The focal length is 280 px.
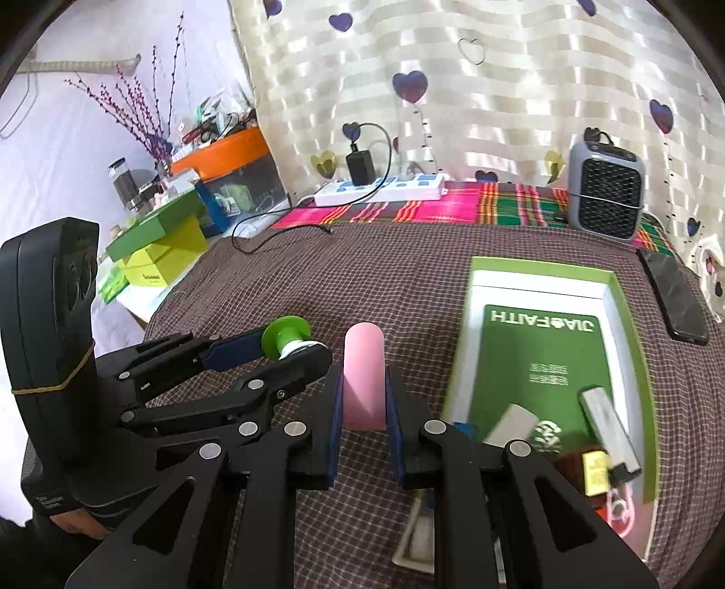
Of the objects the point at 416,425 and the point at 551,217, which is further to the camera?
the point at 551,217

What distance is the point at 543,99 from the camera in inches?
11.59

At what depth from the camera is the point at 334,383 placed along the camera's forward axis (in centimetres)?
10.5

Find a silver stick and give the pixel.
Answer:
[607, 416]

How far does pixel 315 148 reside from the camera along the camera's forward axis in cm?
57.3

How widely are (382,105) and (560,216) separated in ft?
1.27

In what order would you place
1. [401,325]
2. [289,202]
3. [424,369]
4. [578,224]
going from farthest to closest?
[289,202] → [578,224] → [401,325] → [424,369]

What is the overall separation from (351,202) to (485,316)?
36.9 cm

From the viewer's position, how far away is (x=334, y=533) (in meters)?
0.13

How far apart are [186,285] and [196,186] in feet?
0.85

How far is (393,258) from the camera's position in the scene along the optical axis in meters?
0.33

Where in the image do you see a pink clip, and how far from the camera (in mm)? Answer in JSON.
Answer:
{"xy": [363, 376], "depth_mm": 113}

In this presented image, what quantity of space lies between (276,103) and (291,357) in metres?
0.61

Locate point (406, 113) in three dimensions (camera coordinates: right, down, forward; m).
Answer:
(0.085, -0.358, 0.430)

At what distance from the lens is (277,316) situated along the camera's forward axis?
301mm

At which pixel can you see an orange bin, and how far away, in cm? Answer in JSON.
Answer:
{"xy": [222, 151], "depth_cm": 47.3}

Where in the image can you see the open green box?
(623, 310)

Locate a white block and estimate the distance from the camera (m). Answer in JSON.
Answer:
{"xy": [509, 423], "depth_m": 0.128}

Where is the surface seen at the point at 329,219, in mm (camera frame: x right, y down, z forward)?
(-56, -149, 478)

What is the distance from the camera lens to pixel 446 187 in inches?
19.12

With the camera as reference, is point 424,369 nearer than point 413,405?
No

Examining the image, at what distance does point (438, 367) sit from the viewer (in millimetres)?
209

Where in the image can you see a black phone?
[675,290]
